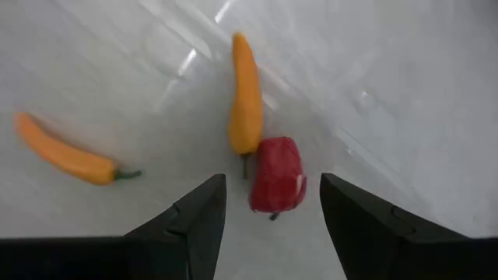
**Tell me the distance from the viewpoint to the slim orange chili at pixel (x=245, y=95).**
About 4.4 inches

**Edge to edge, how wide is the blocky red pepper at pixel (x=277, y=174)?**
About 0.9 inches

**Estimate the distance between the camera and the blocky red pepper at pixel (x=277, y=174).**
About 4.5 inches

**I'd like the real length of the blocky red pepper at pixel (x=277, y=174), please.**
About 1.4 inches

